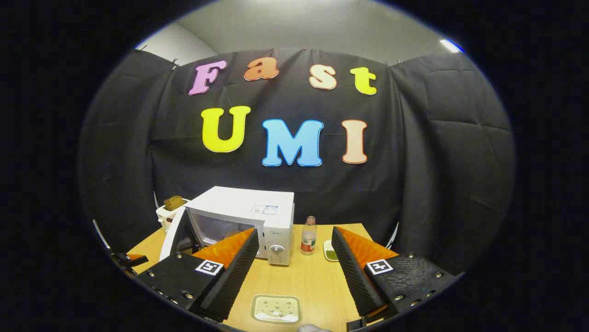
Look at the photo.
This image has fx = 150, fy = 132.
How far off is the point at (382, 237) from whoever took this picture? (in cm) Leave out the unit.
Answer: 84.9
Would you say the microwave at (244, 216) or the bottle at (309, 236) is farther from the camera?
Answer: bottle
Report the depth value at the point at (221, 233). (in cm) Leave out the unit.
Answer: 49.8
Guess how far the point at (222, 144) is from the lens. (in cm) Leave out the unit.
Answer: 81.3
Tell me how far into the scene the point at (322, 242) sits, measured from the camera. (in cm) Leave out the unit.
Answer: 60.6
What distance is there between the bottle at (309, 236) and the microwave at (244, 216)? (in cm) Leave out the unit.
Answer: 25.1
